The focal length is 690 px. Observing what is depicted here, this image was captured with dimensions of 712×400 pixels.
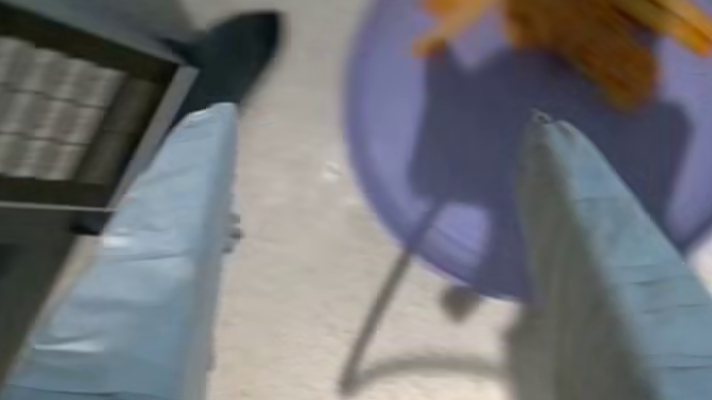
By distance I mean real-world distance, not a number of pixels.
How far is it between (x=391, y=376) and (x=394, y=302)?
40mm

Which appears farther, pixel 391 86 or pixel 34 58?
pixel 391 86

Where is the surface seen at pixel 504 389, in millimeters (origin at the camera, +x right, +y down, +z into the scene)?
(74, 96, 358)

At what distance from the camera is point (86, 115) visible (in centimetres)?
34.5

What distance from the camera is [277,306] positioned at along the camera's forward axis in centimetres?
40.6

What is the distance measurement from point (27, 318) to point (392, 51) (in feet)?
0.950

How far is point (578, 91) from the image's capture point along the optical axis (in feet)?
1.154

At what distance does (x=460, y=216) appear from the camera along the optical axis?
362 millimetres

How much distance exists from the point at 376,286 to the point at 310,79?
12.7 centimetres

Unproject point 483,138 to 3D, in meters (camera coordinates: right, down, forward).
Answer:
(0.066, -0.033, 0.366)

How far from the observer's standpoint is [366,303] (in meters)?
0.386

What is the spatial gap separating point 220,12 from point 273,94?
0.069 meters

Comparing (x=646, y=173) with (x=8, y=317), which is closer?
(x=646, y=173)

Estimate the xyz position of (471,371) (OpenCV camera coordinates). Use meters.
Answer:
(0.059, 0.089, 0.364)

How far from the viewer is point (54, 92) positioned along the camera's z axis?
318 millimetres

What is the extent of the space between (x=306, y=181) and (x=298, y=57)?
76mm

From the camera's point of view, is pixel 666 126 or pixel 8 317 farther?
pixel 8 317

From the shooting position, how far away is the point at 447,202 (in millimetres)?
364

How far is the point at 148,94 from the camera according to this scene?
1.234 feet

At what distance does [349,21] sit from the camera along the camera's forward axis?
1.304 ft

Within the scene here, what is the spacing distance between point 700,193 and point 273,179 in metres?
0.225
